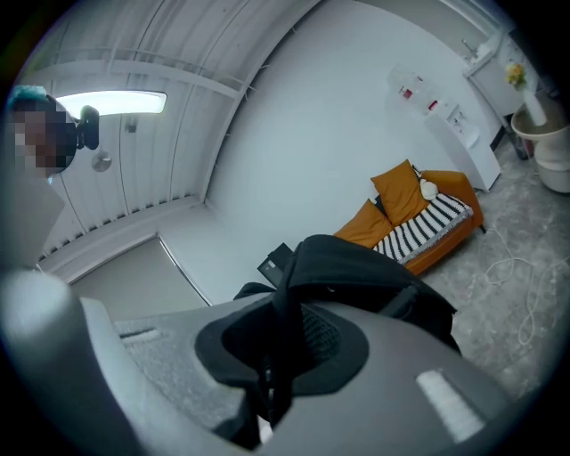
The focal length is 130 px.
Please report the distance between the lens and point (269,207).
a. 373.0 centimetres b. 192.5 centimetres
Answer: b
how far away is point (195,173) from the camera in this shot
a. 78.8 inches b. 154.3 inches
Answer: a
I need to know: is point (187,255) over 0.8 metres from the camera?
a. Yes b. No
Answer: a
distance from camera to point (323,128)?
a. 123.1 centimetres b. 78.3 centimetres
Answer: a
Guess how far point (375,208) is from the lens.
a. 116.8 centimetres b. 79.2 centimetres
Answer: a
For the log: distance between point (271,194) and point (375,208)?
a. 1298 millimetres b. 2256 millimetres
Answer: a
